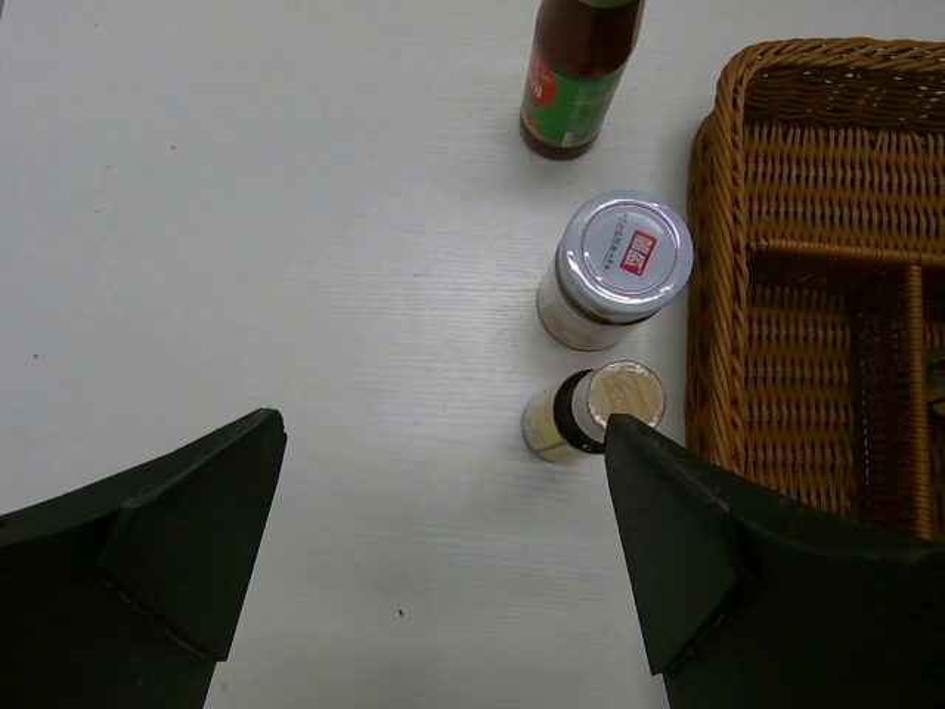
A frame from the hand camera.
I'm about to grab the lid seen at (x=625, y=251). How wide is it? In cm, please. around 6.1 cm
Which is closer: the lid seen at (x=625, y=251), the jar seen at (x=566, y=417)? the jar
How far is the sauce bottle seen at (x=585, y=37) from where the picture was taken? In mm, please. around 272 mm
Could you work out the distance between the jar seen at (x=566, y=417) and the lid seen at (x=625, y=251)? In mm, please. around 89 mm
